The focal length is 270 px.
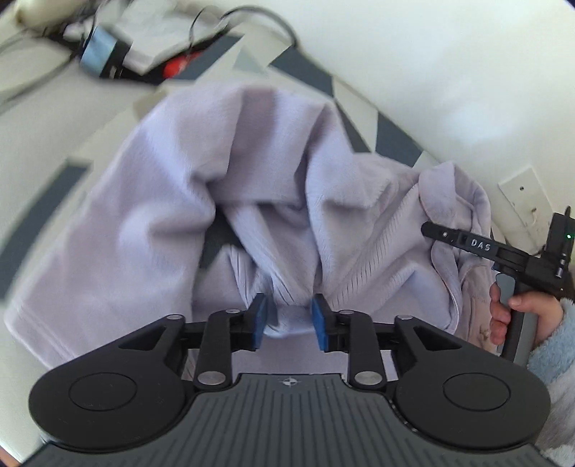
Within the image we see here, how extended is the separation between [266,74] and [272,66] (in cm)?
2.6

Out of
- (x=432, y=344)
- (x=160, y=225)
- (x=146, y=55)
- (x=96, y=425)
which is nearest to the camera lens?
(x=96, y=425)

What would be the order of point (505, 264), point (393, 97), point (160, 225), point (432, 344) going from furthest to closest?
1. point (393, 97)
2. point (505, 264)
3. point (160, 225)
4. point (432, 344)

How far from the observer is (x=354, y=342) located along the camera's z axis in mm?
79

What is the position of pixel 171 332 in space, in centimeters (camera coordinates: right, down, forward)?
(-4.0, 3.3, 8.0)

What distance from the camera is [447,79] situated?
29.7 centimetres

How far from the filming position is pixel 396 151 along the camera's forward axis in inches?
15.42

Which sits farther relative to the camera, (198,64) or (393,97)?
(393,97)

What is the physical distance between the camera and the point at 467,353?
2.43 inches

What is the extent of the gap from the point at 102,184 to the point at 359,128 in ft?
1.13

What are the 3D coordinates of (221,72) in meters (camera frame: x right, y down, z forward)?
(-0.088, -0.210, 0.292)

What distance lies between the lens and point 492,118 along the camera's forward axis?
0.31m

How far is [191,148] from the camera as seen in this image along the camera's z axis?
5.41 inches

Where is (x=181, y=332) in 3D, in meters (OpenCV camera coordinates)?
(-0.038, 0.033, 0.084)

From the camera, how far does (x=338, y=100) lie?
378 mm

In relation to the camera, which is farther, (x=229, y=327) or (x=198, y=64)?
(x=198, y=64)

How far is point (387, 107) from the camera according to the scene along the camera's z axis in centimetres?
37.4

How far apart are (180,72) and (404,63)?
0.31 metres

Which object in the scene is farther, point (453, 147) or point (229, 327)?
point (453, 147)

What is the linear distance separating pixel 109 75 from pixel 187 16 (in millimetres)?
192

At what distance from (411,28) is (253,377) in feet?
1.36

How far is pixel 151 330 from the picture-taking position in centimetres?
8.1

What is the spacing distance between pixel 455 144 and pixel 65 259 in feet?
1.73
